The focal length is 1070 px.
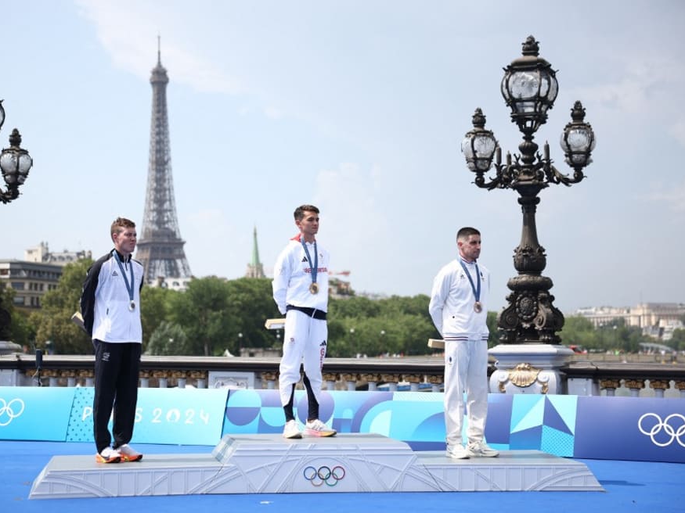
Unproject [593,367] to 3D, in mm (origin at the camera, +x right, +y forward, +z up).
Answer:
(3777, 16279, -1683)

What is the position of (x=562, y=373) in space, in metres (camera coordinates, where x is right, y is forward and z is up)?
(3.28, 16.11, -1.75)

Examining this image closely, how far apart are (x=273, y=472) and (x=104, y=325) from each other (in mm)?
2280

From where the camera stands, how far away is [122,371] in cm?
1111

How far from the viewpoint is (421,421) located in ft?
47.4

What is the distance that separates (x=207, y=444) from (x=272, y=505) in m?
5.86

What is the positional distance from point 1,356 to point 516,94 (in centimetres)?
1049

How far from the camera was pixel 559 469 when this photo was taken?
10943mm

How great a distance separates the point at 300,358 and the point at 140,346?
5.70ft

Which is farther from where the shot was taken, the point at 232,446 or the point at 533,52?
the point at 533,52

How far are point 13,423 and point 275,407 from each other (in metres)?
4.23

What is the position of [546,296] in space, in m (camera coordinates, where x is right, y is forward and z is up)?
(3.07, 16.28, -0.61)

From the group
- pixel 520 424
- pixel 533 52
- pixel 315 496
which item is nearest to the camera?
pixel 315 496

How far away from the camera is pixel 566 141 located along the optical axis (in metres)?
16.5

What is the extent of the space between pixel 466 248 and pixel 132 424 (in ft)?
13.1

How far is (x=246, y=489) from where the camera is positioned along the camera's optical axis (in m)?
10.6

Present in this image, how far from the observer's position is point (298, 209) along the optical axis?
461 inches

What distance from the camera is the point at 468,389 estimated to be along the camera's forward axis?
38.3ft

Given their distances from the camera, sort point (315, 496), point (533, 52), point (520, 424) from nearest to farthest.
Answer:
point (315, 496) < point (520, 424) < point (533, 52)

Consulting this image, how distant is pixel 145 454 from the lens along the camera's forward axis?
13213mm

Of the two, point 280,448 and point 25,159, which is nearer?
point 280,448

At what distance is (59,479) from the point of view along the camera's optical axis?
10.2 metres
